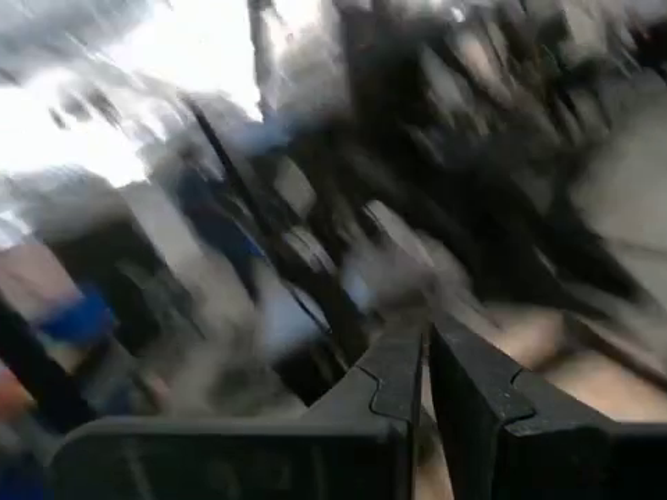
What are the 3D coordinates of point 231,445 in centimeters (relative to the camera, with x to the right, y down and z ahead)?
(-0.8, 1.5, 3.5)

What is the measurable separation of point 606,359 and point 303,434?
33.86 inches

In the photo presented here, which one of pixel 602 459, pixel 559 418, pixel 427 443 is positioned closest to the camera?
pixel 602 459

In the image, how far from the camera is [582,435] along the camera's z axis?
0.120 feet

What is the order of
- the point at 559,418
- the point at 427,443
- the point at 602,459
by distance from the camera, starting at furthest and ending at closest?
1. the point at 427,443
2. the point at 559,418
3. the point at 602,459

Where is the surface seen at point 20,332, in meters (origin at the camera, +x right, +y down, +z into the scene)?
(-0.407, 0.109, 0.632)

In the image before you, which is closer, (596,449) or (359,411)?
(596,449)

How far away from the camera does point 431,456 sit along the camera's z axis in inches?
28.58

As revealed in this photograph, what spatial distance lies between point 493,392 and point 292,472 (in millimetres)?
38

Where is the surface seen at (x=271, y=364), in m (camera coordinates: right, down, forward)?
(-0.147, 0.280, 1.115)

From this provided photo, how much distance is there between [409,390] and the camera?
0.211 feet

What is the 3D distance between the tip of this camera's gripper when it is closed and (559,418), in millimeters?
53

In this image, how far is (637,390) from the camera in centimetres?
63.3

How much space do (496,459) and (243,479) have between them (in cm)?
3.6

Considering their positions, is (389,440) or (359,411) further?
(359,411)

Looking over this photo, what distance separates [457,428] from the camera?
73 mm

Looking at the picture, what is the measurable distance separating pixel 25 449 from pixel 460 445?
9.959 feet

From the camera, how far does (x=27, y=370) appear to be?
2.064 ft

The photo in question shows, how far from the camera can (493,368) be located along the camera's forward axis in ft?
0.228

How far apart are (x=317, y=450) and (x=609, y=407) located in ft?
2.505

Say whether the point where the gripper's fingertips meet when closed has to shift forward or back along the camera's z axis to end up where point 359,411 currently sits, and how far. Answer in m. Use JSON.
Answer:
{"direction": "back", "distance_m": 0.047}

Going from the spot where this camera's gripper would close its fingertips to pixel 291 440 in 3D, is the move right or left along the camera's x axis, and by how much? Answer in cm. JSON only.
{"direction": "left", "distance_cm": 2.6}

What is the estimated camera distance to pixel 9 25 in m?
3.467

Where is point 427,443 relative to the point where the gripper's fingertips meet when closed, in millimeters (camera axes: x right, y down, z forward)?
(139, 314, 645)

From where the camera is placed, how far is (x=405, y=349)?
3.17 inches
